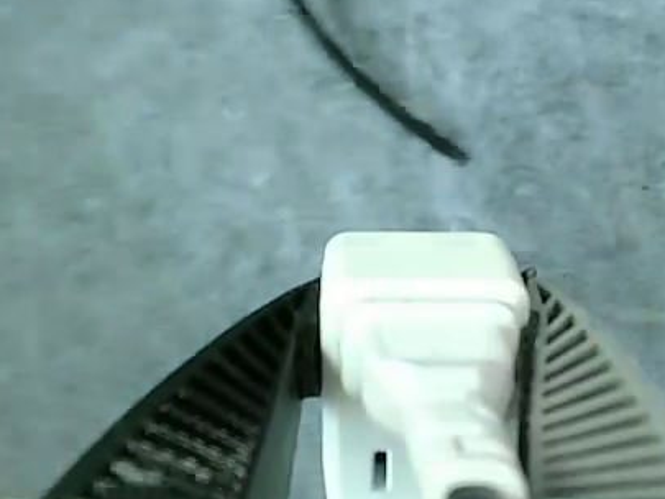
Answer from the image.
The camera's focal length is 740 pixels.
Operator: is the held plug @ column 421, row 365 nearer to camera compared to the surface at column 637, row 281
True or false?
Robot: True
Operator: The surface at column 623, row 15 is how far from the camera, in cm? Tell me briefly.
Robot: The camera sees the surface at column 623, row 15 at a depth of 14.3cm.
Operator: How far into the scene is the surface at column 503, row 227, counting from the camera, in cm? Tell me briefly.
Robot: The surface at column 503, row 227 is at a depth of 17.1cm.
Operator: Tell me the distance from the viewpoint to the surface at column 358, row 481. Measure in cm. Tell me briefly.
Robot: Measured from the camera, the surface at column 358, row 481 is 12.5cm away.
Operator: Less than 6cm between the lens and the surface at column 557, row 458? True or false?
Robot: False
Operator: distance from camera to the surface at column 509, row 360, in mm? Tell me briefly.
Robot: From where the picture was taken, the surface at column 509, row 360 is about 111mm away.
